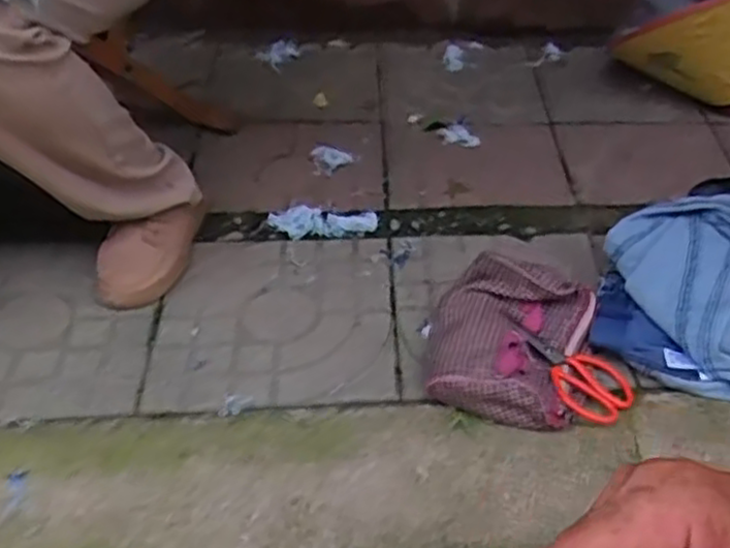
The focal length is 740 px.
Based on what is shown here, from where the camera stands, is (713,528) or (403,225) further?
(403,225)

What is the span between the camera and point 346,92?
4.541 ft

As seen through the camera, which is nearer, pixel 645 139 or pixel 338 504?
pixel 338 504

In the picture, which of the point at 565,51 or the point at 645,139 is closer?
the point at 645,139

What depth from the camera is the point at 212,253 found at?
3.556 ft

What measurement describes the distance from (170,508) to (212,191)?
56.0 cm

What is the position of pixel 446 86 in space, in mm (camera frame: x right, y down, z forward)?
(157, -343, 1391)

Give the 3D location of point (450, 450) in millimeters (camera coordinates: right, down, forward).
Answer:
(100, 203, 834)

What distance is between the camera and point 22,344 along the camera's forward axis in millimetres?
951

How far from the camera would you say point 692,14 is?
1.152 m

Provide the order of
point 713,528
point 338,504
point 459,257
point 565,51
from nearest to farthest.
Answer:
point 713,528
point 338,504
point 459,257
point 565,51

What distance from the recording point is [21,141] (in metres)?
0.850

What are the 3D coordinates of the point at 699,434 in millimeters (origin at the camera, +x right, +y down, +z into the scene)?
(409, 195, 839)

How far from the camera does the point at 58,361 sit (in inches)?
36.56

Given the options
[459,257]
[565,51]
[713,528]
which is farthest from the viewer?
[565,51]

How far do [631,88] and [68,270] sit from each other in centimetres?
99.5

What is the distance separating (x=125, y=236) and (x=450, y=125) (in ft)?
1.902

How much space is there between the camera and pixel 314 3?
149.3 centimetres

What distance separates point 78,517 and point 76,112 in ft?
1.425

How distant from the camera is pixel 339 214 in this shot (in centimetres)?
111.8

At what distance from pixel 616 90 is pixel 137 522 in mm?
1075

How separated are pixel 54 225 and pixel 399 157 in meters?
0.516

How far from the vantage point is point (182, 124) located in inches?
49.32
